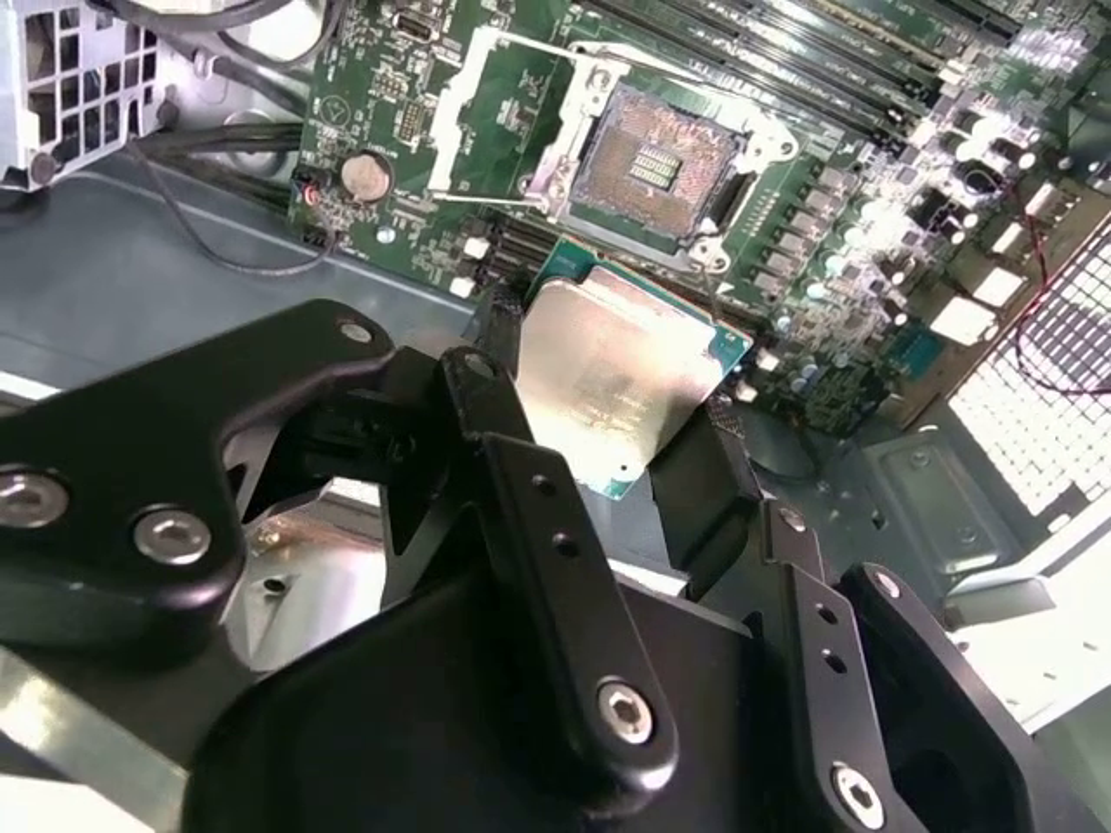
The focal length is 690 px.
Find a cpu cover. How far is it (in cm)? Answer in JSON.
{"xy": [499, 101], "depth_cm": 27.9}
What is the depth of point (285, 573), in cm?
43.8
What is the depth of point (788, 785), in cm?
6.8
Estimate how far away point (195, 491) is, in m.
0.07
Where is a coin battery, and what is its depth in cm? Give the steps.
Position in the image: (361, 172)
Edge pixels: (341, 178), (391, 178)
Apparent size = 391 - 341 = 50 px
Actual size: about 2.2 cm
Distance = focal length * actual size / apparent size = 690 * 2.2 / 50 = 30.4 cm
